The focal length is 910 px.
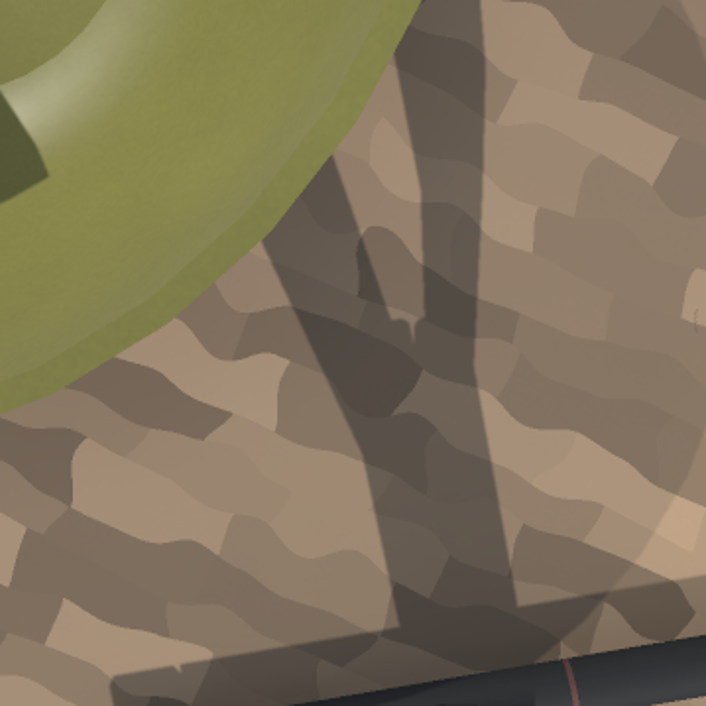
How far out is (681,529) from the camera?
145mm

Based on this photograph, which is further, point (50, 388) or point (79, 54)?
point (79, 54)

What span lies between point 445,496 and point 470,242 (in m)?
0.041

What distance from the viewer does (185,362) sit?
0.478ft

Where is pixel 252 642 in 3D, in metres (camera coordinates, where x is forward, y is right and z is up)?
(0.149, -0.016, -0.047)

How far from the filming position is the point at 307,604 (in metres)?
0.148

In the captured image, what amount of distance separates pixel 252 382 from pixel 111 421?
23 mm

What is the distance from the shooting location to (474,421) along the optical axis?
14.5cm

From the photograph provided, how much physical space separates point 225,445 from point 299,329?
22 mm

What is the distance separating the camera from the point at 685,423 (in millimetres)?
144

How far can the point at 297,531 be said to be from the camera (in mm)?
147

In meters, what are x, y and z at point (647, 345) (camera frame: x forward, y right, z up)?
(0.143, 0.047, 0.001)

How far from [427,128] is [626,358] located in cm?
4.8

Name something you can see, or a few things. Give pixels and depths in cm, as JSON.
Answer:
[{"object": "pen", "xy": [486, 691], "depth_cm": 14.0}]

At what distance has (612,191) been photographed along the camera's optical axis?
141 mm

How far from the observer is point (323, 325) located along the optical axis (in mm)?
145
